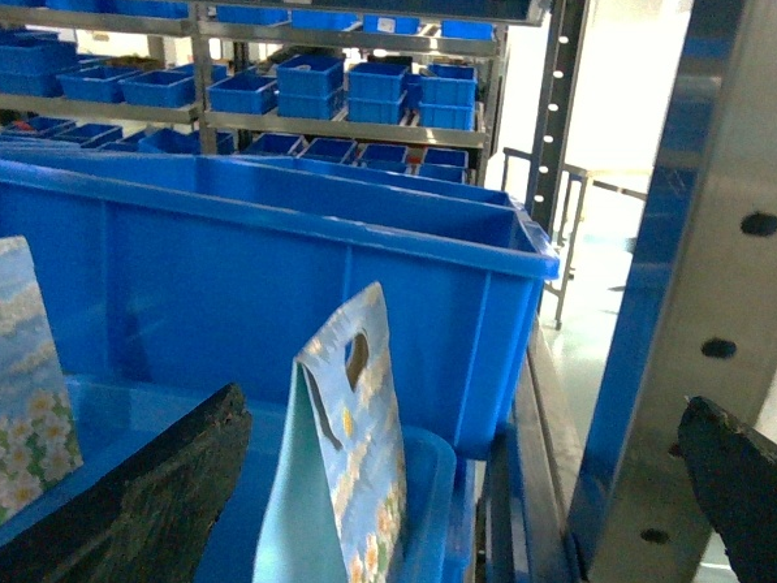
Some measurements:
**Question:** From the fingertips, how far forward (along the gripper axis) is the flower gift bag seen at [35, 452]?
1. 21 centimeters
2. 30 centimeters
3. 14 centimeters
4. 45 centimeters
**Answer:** 3.

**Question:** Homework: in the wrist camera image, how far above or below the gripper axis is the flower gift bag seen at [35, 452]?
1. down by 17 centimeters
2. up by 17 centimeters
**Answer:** 1.

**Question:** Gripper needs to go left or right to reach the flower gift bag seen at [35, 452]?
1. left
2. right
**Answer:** 1.

